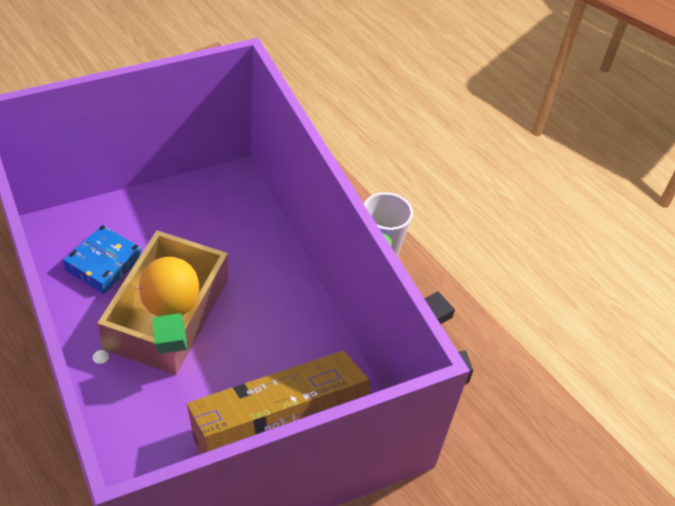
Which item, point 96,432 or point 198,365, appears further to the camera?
point 198,365

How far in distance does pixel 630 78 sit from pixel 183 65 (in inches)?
71.24

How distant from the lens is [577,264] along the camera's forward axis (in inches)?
87.91

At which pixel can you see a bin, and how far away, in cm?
(139, 317), 123.8 cm

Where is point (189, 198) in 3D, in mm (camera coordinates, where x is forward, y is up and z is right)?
(1391, 83, -225)

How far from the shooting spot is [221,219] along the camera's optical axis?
1370mm

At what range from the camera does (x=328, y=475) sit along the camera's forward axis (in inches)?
40.15

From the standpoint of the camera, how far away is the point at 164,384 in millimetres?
1179

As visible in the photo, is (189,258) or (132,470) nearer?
(132,470)

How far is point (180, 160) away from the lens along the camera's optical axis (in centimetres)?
140.0

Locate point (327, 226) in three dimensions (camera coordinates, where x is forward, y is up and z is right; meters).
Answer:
(1.218, 0.035, -0.013)

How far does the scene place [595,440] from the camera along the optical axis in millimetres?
1187

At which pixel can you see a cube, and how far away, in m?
[169, 333], 1.116 m

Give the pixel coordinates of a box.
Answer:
[102, 259]

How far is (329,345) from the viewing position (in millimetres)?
1240

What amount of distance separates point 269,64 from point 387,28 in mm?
1580

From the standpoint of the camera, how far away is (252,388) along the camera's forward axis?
1.11m

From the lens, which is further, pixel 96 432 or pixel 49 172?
pixel 49 172

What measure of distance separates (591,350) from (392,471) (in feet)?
3.61

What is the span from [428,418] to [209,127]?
59.2cm
